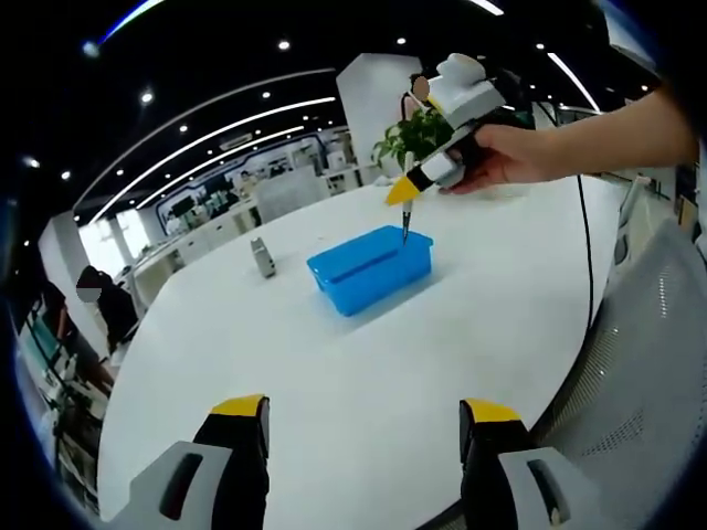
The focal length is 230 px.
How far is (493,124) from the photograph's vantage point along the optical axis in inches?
6.55

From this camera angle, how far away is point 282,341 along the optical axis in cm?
30.3

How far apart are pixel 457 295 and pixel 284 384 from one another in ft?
0.815

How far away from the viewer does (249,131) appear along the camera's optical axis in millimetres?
3491

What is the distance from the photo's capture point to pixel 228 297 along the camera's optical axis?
1.512 ft

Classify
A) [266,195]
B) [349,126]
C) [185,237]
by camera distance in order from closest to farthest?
[266,195] → [185,237] → [349,126]

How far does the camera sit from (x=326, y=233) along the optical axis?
0.633 meters

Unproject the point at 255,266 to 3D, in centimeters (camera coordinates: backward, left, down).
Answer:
(-56.8, 29.1, -4.9)

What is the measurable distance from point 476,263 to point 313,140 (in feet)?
15.795

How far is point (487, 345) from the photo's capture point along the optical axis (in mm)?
220

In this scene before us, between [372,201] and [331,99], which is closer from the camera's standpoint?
[372,201]

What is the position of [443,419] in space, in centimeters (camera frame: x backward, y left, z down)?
(-16.9, -6.8, 11.6)

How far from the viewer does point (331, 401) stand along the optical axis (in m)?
0.211

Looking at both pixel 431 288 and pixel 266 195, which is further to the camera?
pixel 266 195

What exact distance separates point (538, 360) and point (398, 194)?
0.786 ft

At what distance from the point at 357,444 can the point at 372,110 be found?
3622mm

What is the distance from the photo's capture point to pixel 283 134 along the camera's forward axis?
12.307ft

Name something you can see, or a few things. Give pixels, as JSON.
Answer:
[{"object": "tweezers", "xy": [405, 224]}]
